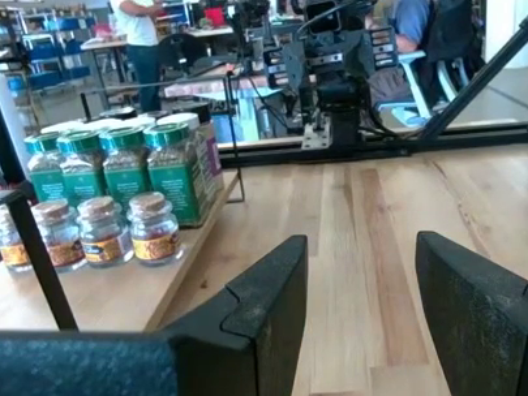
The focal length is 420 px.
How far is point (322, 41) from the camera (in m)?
0.567
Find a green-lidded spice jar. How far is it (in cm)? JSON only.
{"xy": [78, 143], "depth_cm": 41.4}
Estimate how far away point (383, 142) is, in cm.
75.8
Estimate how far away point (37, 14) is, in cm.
359.9
